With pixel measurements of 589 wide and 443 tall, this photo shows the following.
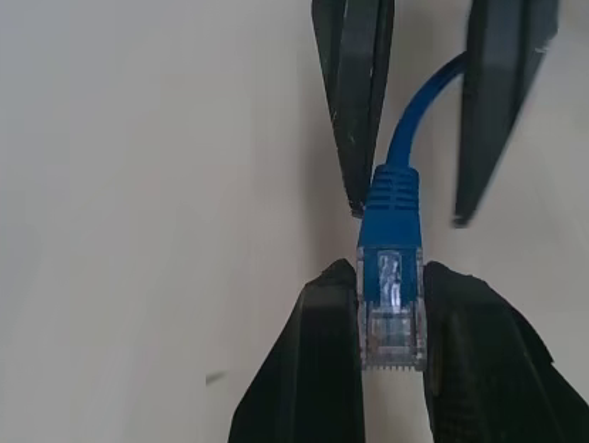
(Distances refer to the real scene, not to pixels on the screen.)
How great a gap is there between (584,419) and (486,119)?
0.056m

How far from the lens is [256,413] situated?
66 millimetres

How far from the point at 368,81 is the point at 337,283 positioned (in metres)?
0.040

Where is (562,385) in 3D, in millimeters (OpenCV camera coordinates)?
(32, 20, 64)

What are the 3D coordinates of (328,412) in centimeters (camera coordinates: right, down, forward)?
(0.4, 2.2, 6.5)

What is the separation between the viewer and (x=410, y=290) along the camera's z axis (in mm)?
91

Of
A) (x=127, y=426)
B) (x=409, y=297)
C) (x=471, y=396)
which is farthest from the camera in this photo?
(x=127, y=426)

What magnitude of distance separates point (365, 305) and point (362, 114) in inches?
1.44

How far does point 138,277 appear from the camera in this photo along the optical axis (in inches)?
7.76

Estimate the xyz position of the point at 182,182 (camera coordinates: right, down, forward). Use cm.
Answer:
(-4.3, -1.5, 22.2)

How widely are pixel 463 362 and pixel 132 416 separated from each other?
124mm

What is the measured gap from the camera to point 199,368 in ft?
0.558

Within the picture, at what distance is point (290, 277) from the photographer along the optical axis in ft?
0.605

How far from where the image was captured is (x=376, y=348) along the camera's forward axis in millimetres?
87

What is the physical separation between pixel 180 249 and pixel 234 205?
0.025 metres

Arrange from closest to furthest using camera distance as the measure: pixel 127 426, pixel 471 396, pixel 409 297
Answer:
pixel 471 396, pixel 409 297, pixel 127 426

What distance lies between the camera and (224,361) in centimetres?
17.0

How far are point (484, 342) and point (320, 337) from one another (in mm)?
21

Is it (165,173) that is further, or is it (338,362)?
(165,173)

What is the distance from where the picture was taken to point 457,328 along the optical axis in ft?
0.238

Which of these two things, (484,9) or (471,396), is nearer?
(471,396)

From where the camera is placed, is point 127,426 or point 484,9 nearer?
point 484,9

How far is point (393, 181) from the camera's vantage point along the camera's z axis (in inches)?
4.14
